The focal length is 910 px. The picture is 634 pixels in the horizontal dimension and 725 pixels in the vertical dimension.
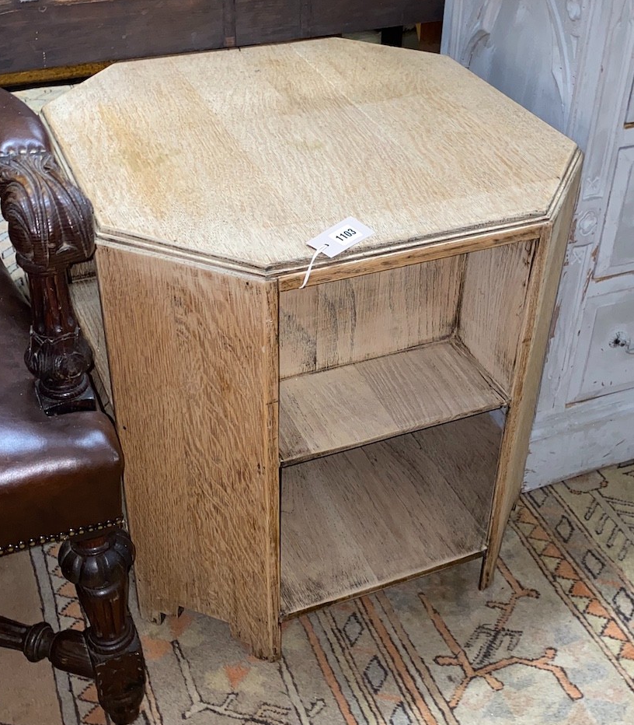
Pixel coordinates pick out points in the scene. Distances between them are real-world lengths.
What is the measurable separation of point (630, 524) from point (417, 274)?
2.11 feet

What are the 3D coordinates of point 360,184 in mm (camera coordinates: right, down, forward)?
(56, -228, 1163)

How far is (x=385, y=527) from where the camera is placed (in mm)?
1518

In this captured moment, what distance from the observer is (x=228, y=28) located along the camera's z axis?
2137 millimetres

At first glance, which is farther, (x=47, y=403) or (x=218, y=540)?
(x=218, y=540)

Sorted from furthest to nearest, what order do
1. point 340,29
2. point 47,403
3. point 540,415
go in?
point 340,29 > point 540,415 > point 47,403

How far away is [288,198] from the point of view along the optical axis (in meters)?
1.13

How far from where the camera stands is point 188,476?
124 cm

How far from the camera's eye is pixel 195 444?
3.96ft

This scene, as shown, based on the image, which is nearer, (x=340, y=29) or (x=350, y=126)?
(x=350, y=126)

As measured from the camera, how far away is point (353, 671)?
1409 millimetres

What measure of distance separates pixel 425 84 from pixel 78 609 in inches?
39.9

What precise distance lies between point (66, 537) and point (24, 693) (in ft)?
1.50

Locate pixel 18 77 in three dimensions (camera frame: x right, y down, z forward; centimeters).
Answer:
(-74, -71, 224)

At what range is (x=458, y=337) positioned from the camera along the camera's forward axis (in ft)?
4.97

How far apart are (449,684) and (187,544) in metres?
0.46

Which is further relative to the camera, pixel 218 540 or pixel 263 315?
pixel 218 540

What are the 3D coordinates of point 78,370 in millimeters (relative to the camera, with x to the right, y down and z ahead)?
(-268, 9, 1019)

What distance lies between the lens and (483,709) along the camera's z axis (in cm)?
135

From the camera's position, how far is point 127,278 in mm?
1062

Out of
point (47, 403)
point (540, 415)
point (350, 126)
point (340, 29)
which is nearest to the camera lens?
point (47, 403)

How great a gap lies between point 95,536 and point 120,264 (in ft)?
1.04

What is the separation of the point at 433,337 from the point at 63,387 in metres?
0.70
